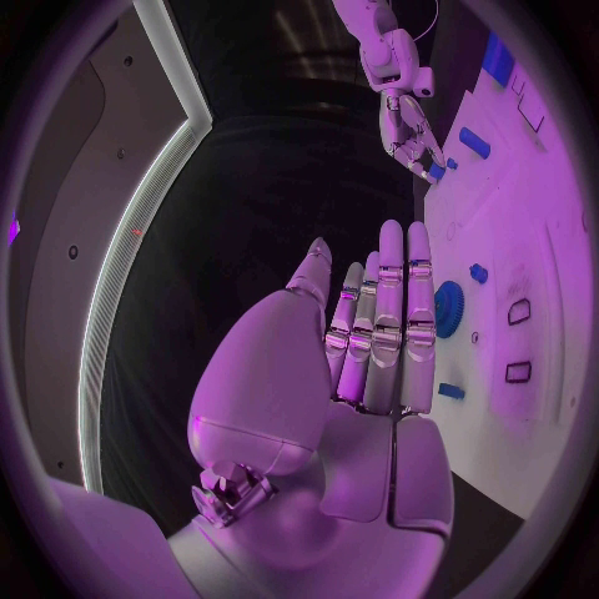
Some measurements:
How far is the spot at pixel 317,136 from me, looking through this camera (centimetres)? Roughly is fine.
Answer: About 81cm
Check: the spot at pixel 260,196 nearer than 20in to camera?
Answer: No
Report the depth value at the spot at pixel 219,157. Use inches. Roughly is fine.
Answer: About 35in
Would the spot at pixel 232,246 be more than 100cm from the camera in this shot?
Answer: No
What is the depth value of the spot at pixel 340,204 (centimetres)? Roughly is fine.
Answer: About 70cm
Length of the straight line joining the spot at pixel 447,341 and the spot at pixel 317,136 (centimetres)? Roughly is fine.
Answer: About 103cm
